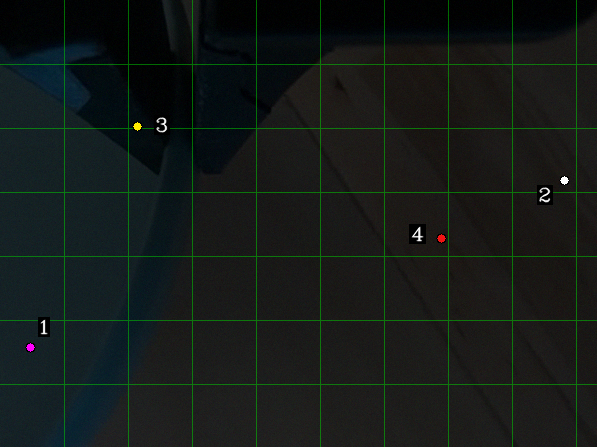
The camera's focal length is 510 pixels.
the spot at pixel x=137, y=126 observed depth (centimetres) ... 7.9
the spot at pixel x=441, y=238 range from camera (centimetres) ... 30.4
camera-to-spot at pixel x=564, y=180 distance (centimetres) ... 29.1
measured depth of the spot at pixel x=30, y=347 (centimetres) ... 11.3
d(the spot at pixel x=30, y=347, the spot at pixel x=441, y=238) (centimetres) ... 24.1
